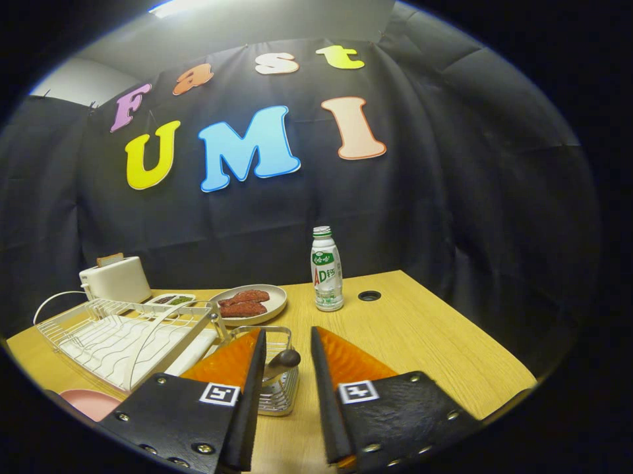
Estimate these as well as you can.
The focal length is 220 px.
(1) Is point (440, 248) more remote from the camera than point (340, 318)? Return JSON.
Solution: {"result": true}
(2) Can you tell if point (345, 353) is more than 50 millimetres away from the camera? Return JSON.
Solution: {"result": true}
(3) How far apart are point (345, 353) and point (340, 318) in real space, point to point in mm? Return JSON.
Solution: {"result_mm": 292}
